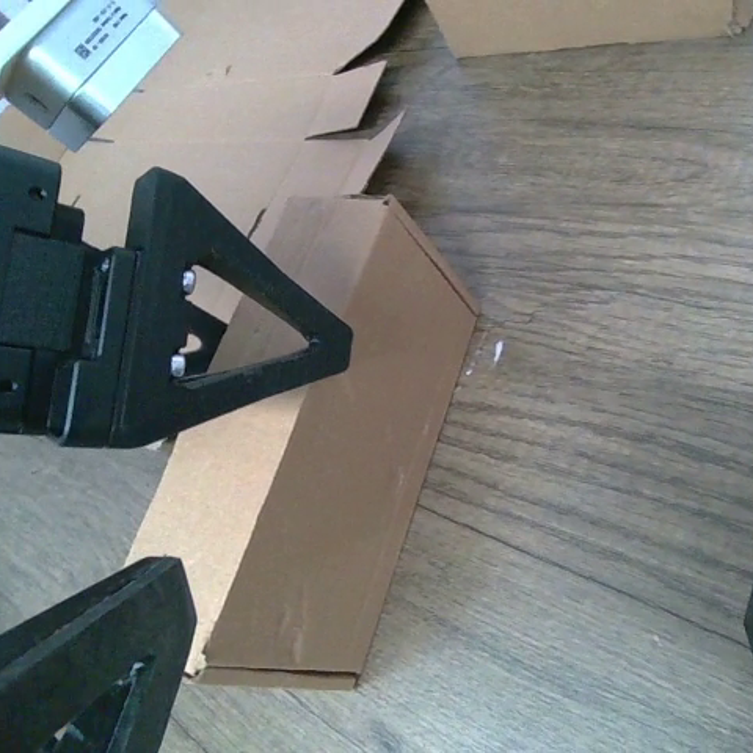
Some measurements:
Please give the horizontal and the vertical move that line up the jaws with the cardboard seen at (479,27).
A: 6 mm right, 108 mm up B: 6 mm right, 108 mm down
A: 6 mm right, 108 mm up
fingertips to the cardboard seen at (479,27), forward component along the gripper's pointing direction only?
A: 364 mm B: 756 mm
A: 364 mm
